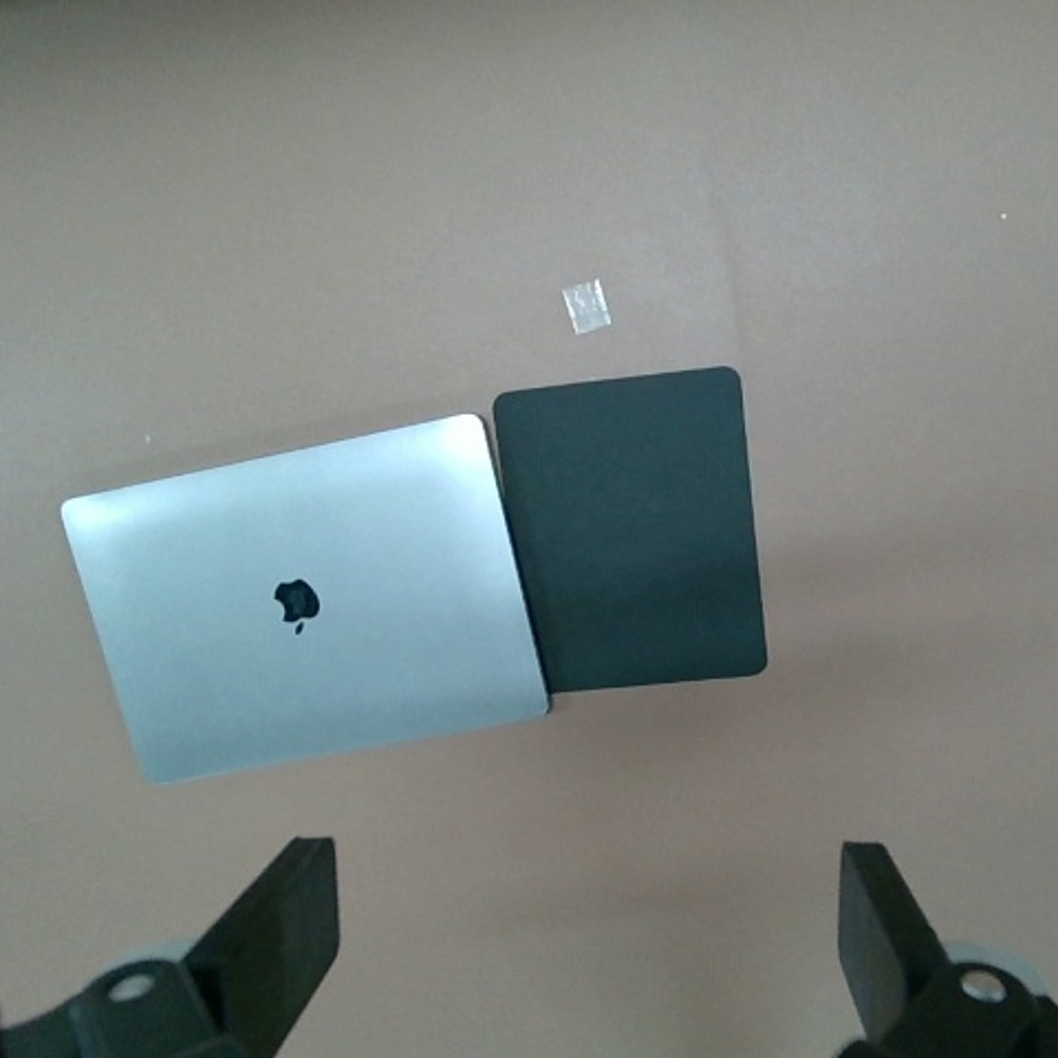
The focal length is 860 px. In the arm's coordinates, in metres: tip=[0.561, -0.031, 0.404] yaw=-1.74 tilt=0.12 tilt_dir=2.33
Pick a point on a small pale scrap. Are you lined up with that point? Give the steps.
Small pale scrap: pixel (585, 298)
Going straight down, the gripper lands at: (674, 517)
Offset right in the picture ~ -0.056 m
Offset up in the picture ~ 0.142 m
Picture right, in the arm's axes = (cos(yaw), sin(yaw)) = (cos(-1.74), sin(-1.74)) = (-0.168, -0.986)
Picture up, in the arm's axes = (-sin(yaw), cos(yaw)) = (0.986, -0.168)
Move = offset right * picture right + offset up * picture up = -0.056 * (-0.168, -0.986) + 0.142 * (0.986, -0.168) = (0.149, 0.031) m
New position = tip + move = (0.561, -0.031) + (0.149, 0.031) = (0.710, 0.000) m
Length of the move = sqrt(0.149**2 + 0.031**2) = 0.152 m
Lined up (within 0.02 m)? 0.152 >= 0.02, so no
